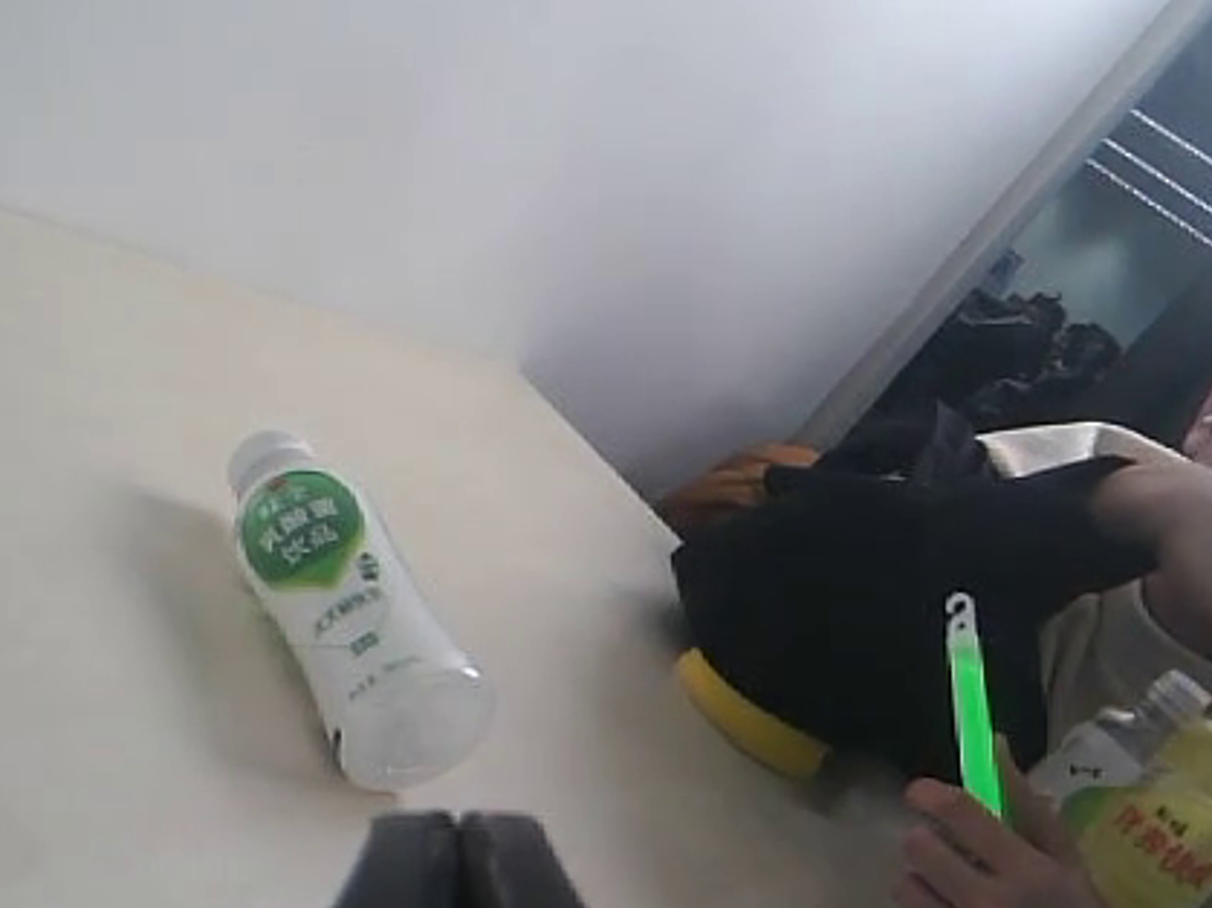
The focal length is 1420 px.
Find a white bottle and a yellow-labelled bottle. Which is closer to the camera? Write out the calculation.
White bottle: pixel (406, 704), depth ≈ 52.5 cm
Yellow-labelled bottle: pixel (1164, 840), depth ≈ 68.7 cm
Depths: 52.5 < 68.7
Answer: white bottle
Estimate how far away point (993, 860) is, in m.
0.641
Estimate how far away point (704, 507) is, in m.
1.398
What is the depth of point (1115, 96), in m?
1.462
